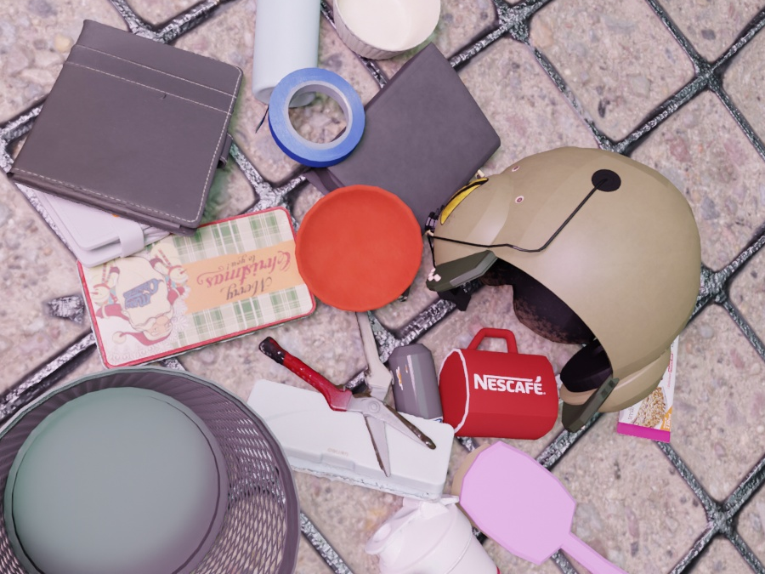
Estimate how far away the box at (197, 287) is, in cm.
74.1
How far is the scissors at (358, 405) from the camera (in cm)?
74.7
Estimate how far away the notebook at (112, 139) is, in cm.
72.1
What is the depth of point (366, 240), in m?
0.73
